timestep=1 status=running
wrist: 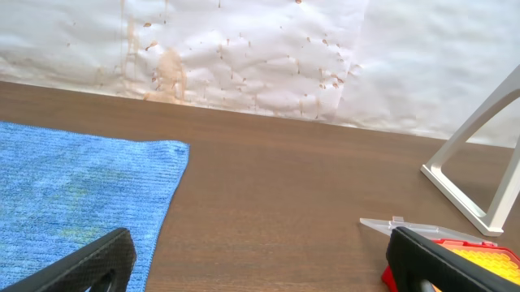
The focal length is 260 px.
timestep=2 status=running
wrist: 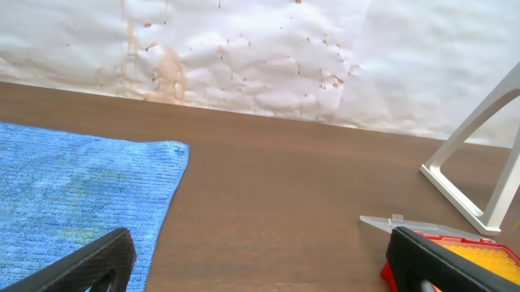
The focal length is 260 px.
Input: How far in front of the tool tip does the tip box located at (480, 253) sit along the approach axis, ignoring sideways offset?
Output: about 0.136 metres
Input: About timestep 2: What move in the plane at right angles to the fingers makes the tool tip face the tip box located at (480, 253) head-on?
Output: right 0.224 metres and down 0.144 metres
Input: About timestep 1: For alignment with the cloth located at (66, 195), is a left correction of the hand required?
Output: yes
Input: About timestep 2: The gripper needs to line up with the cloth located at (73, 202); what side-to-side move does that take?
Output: left 0.226 metres
